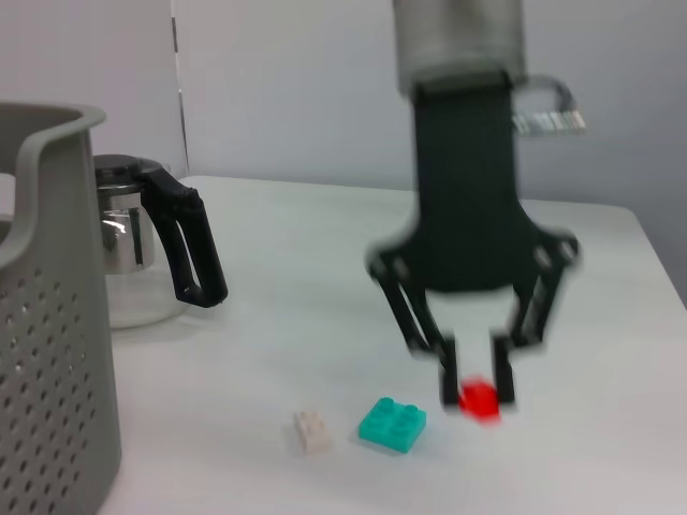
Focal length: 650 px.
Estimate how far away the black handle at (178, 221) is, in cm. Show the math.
Actual span ≈ 10.7 cm
Endpoints: (159, 168), (210, 306)
Span in pixels = √((210 - 159)² + (306 - 168)²) = 147 px
Depth = focal length · actual span / span in pixels = 650 · 10.7 / 147 = 47.3 cm
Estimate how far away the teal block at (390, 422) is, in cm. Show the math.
Actual span ≈ 3.2 cm
Endpoints: (368, 415), (419, 433)
Span in pixels = √((419 - 368)² + (433 - 415)²) = 54 px
Depth = focal length · actual span / span in pixels = 650 · 3.2 / 54 = 38.5 cm
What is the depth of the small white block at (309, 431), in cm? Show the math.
Actual span ≈ 1.5 cm
Endpoints: (300, 435), (325, 426)
Span in pixels = √((325 - 300)² + (435 - 426)²) = 27 px
Depth = focal length · actual span / span in pixels = 650 · 1.5 / 27 = 36.1 cm
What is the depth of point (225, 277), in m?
0.586
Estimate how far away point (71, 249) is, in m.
0.277
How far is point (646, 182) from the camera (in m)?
0.782
